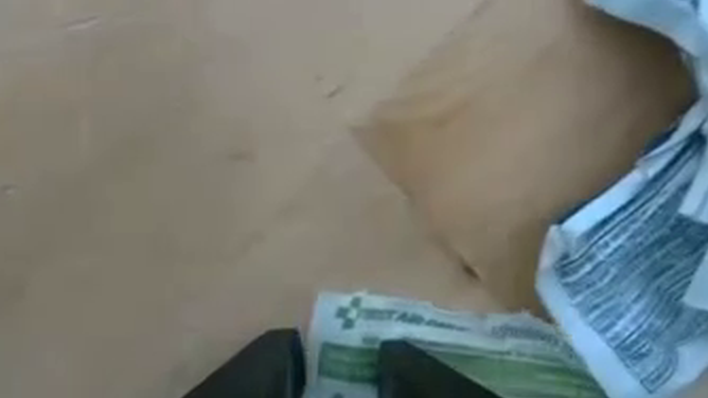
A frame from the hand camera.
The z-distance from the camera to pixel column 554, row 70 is 0.093 metres.
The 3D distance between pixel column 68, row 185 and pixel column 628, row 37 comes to 0.072 metres.
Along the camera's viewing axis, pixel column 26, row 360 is 0.077 metres out.
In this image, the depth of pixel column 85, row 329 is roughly 0.080 metres.
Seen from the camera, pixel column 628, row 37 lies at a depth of 0.093 metres.
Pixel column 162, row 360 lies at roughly 0.084 metres from the camera.
